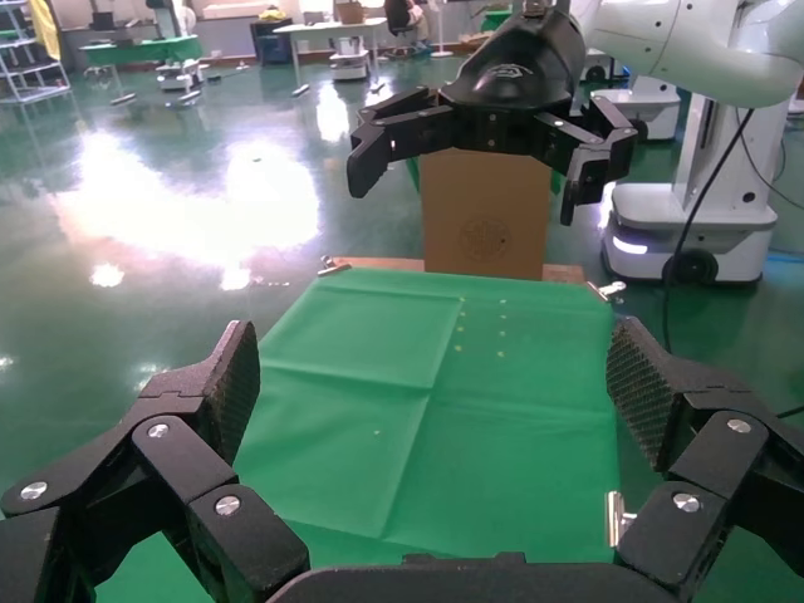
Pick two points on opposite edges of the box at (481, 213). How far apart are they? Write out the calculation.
True size ≈ 32.7 cm
Edges: (422, 208), (548, 219)
Size in pixels = √((548 - 422)² + (219 - 208)²) = 126 px
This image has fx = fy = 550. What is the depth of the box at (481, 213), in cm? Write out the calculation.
Distance = focal length × true size / size in pixels = 550 × 32.7 / 126 = 142.7 cm
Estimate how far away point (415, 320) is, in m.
0.90
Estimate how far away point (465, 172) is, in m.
1.37
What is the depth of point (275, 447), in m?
0.67
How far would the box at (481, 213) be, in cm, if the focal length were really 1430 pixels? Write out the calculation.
Distance = focal length × true size / size in pixels = 1430 × 32.7 / 126 = 371.1 cm
